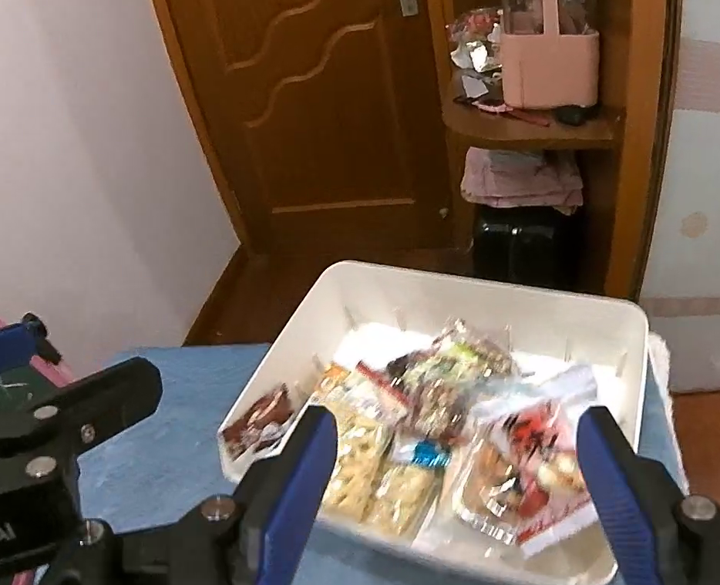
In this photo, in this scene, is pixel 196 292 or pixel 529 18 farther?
pixel 196 292

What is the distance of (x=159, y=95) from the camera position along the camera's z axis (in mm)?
1344

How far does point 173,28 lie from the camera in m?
1.289

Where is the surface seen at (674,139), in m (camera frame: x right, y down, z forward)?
(0.480, -0.245, 0.589)

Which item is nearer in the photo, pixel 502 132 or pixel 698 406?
pixel 502 132

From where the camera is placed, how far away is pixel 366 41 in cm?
122.0

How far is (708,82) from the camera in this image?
505 millimetres

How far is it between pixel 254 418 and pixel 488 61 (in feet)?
3.085

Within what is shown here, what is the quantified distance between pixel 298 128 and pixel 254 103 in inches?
6.99

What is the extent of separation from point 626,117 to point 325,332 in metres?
0.521

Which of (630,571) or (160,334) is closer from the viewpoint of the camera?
(630,571)

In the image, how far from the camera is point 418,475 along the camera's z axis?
0.365 meters

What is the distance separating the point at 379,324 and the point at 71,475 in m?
0.449

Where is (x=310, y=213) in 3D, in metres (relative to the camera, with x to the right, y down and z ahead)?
(-0.186, -0.286, 1.701)

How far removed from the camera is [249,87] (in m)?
1.408

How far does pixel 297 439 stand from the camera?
0.106 meters

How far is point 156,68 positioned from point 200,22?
201 millimetres

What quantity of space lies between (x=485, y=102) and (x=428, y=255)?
0.839m

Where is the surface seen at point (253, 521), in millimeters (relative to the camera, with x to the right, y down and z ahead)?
(-21, 41, 77)

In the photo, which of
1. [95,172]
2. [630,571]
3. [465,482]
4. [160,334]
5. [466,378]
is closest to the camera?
[630,571]

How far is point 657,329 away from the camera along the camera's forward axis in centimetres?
87.6

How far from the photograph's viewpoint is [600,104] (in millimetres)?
723

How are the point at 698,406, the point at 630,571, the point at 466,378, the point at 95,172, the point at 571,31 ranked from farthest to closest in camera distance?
the point at 95,172
the point at 698,406
the point at 571,31
the point at 466,378
the point at 630,571
